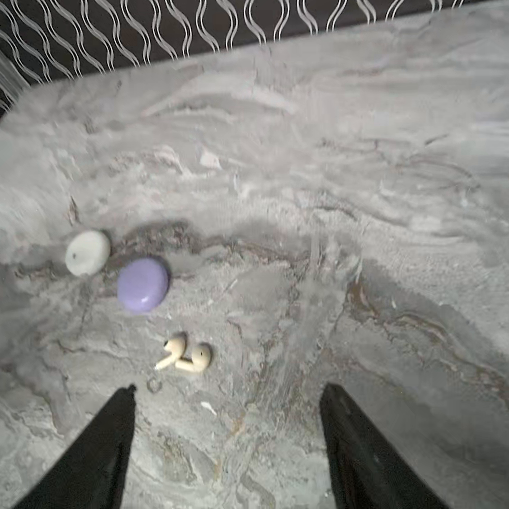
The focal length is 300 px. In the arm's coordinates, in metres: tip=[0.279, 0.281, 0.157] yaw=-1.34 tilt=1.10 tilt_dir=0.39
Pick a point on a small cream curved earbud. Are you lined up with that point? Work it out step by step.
Small cream curved earbud: at (176, 344)
Where the gripper would land if lowered straight down: (287, 432)
Error right in the picture ≈ -0.083 m
Error up in the picture ≈ 0.059 m
Picture right, in the arm's axes = (cos(yaw), sin(yaw)) = (cos(-1.34), sin(-1.34)) = (0.229, -0.973)
Picture up, in the arm's axes = (-sin(yaw), cos(yaw)) = (0.973, 0.229)
Move = error right × picture right + error up × picture up = -0.083 × (0.229, -0.973) + 0.059 × (0.973, 0.229) = (0.038, 0.094) m
Goal = tip + move = (0.279, 0.281) + (0.038, 0.094) = (0.317, 0.375) m
Length of the move = √(0.038² + 0.094²) = 0.101 m
Lined up (within 0.02 m)? 0.101 ≥ 0.02, so no
